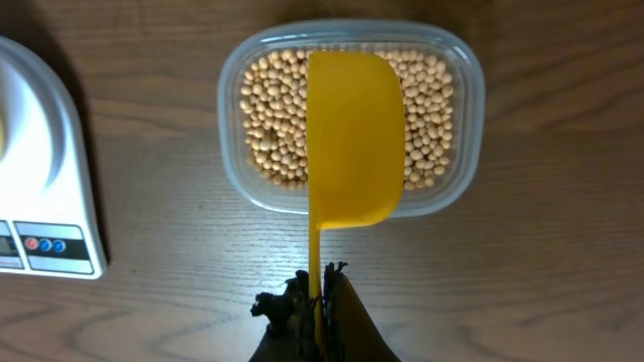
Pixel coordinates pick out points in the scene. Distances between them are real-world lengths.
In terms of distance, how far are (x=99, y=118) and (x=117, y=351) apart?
25.2 cm

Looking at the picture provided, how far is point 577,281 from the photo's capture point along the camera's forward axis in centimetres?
31.8

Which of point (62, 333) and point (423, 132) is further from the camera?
point (62, 333)

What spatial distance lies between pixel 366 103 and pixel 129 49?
260mm

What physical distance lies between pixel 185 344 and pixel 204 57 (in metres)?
0.288

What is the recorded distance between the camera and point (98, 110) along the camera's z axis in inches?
11.90

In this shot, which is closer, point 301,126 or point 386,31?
point 386,31

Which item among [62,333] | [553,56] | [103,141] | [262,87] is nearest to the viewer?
[262,87]

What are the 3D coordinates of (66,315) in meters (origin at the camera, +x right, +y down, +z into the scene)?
(-0.272, 0.144, 0.372)

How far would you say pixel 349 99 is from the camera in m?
0.108

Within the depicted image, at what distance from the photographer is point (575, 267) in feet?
1.032

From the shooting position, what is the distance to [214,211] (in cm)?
32.3

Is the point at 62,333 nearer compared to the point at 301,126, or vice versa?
the point at 301,126

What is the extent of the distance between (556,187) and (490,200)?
0.052 meters

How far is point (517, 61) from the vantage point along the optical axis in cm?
27.0

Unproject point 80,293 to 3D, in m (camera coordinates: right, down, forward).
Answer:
(-0.250, 0.117, 0.362)

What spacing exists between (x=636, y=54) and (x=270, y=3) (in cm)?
26.8

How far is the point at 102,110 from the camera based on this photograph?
0.302 metres

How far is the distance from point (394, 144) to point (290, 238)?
9.07 inches

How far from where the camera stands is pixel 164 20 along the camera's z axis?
0.277 metres

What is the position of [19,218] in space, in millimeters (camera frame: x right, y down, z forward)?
(-276, 34, 315)

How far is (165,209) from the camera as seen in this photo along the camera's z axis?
32.6cm

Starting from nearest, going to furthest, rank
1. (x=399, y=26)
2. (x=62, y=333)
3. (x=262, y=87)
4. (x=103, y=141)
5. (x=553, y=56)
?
(x=399, y=26) → (x=262, y=87) → (x=553, y=56) → (x=103, y=141) → (x=62, y=333)
